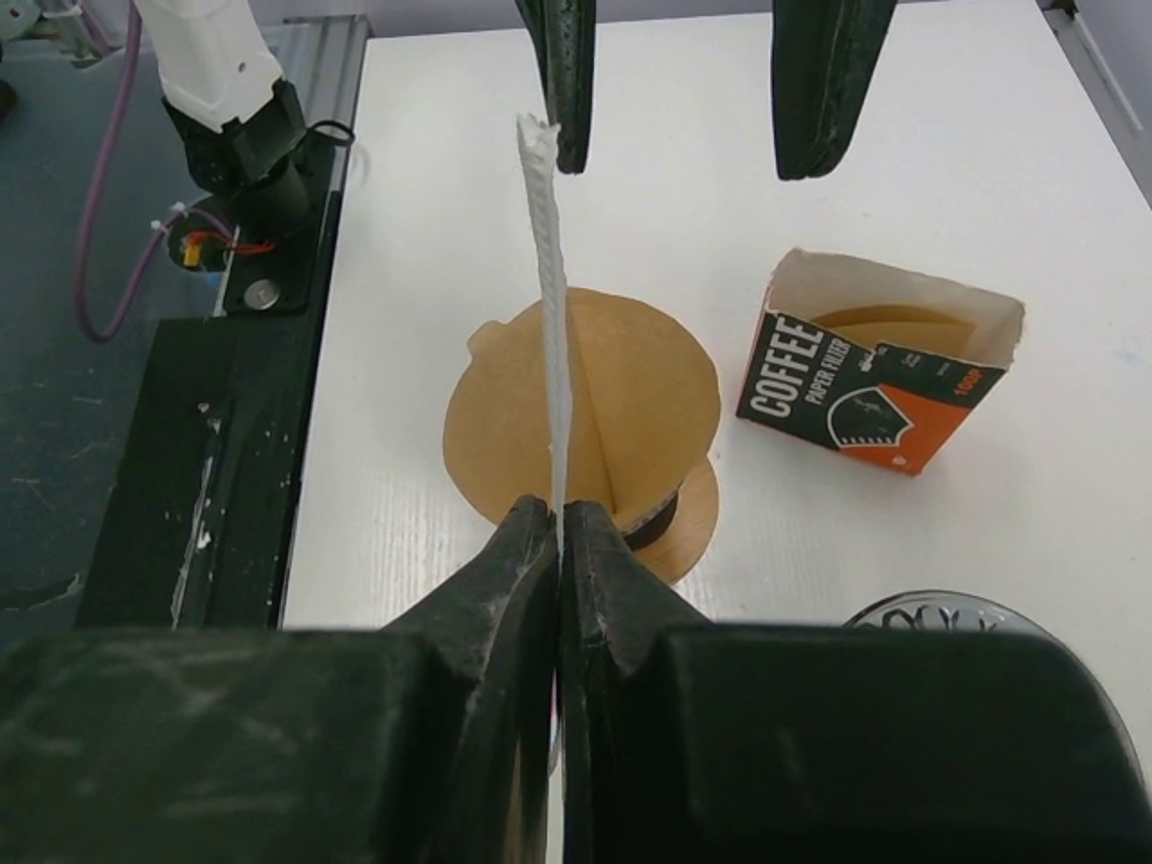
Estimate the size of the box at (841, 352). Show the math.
True size ≈ 13.2 cm
Edge pixels: (757, 329), (986, 393)
Apparent size = √((986 − 757)² + (393 − 329)²) = 238 px
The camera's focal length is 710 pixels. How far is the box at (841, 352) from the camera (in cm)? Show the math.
Distance from the camera = focal length × true size ÷ apparent size = 710 × 13.2 ÷ 238 = 39.4 cm
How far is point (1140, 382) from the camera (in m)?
0.519
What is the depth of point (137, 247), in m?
0.622
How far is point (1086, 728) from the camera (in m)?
0.031
